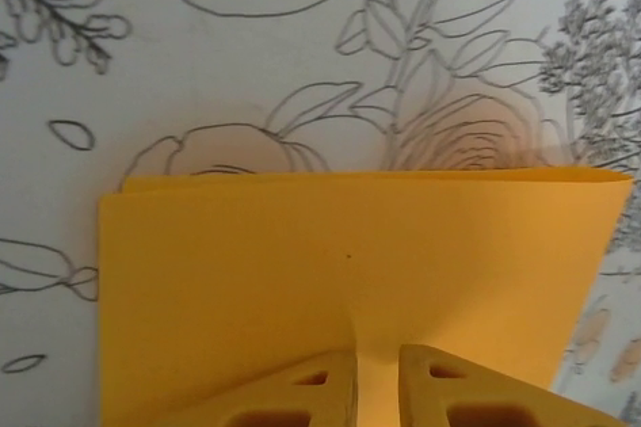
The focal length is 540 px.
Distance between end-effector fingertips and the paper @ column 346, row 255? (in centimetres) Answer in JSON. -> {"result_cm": 2.6}
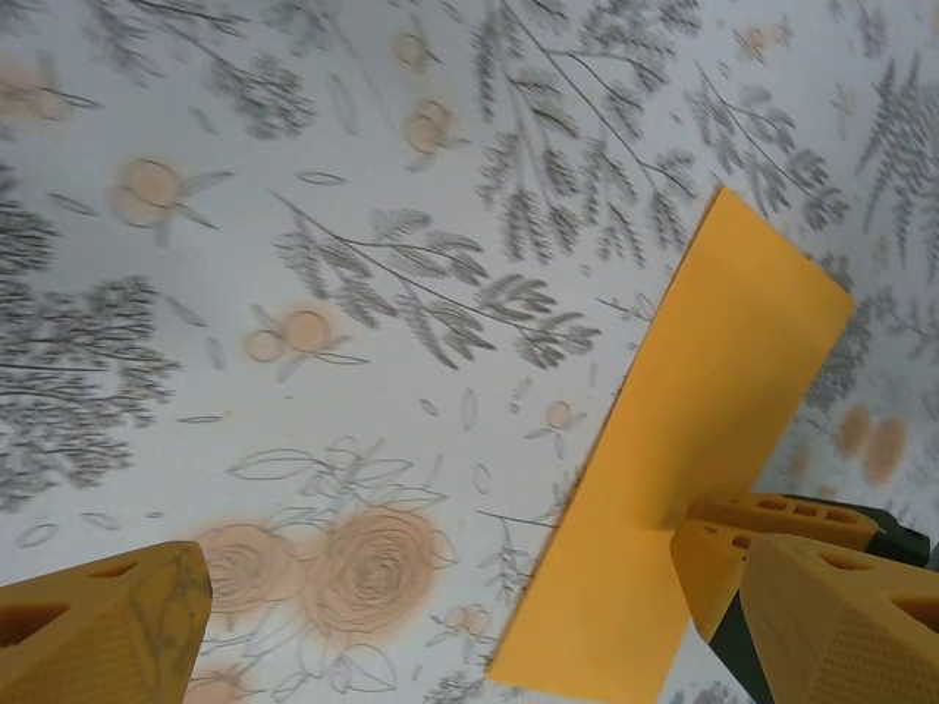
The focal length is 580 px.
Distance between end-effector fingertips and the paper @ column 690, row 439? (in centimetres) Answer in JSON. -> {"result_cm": 16.4}
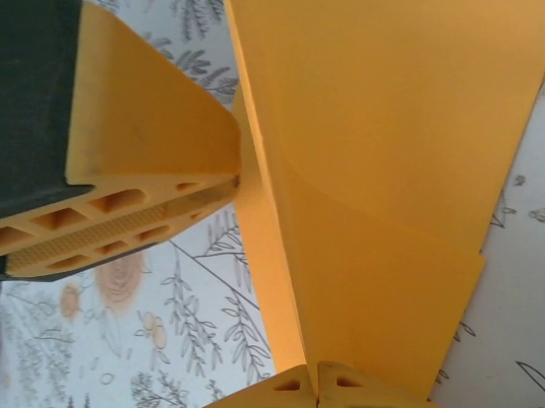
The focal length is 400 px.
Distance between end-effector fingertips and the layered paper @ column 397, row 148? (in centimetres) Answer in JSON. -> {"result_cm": 6.0}
